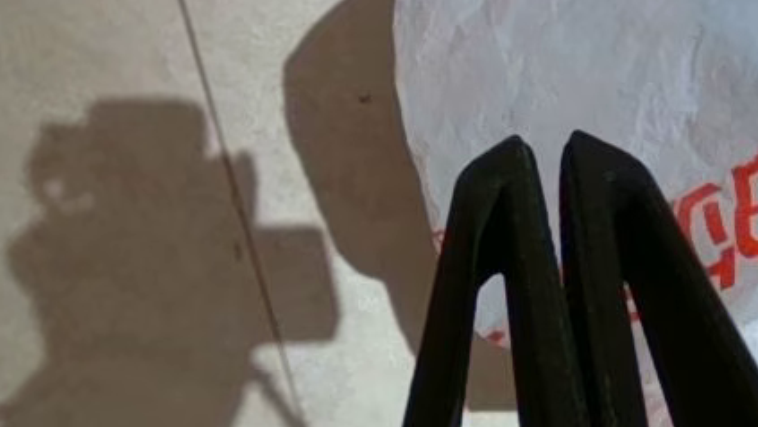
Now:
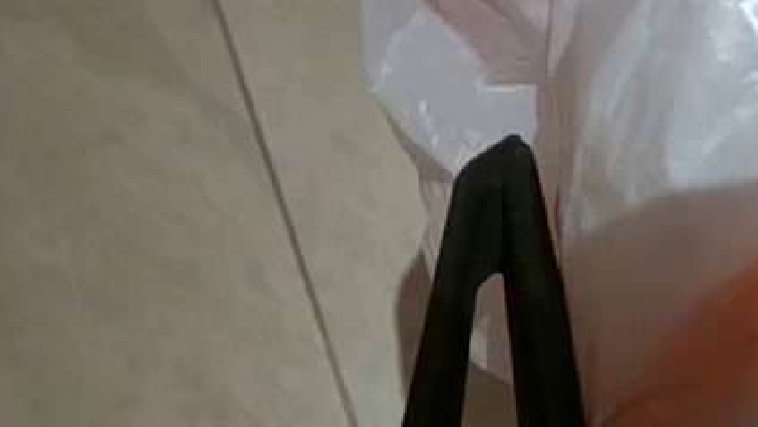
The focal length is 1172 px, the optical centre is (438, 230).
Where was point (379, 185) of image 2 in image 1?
[266, 4]
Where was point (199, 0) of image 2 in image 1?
out of view
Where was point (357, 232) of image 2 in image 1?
[245, 39]
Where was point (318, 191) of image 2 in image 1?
[214, 1]
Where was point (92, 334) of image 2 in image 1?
[19, 101]
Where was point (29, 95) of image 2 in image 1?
out of view
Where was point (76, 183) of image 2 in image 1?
out of view
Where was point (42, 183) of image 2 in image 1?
out of view
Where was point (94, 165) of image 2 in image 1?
out of view
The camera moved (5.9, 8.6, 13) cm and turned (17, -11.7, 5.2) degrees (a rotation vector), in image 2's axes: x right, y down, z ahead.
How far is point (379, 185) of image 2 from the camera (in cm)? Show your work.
Same point in image 1: (266, 4)
Lens distortion: small
Corrected for the turn = (266, 4) rotated by (-17, 11.7, -5.2) degrees = (505, 361)
Shift in y = 361 - 185 = 176 px
Pixels from centre = 361 - 230 = 131 px
Depth = (focal length · move down - pixels from centre · move ahead) / shift = (1172 · 8.6 - 131 · 13) / 176 = (10079.2 - 1703) / 176 = 8376.2 / 176 = 47.6 cm
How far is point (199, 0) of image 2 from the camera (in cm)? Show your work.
Same point in image 1: out of view, so can't triangulate
Depth ≈ 51.6 cm
